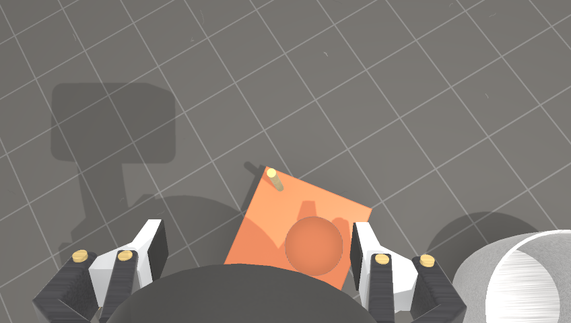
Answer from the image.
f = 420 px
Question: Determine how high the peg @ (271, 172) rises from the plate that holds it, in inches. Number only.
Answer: 2.0

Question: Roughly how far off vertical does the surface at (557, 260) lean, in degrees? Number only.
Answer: 9

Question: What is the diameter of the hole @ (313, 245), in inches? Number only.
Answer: 1.3

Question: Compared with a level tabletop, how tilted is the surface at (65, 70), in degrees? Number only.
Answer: 0

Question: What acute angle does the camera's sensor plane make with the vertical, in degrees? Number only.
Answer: 77

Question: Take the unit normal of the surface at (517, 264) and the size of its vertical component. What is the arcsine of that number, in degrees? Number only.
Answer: 90

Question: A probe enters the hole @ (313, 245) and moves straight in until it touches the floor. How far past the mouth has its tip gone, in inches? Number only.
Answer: 0.2

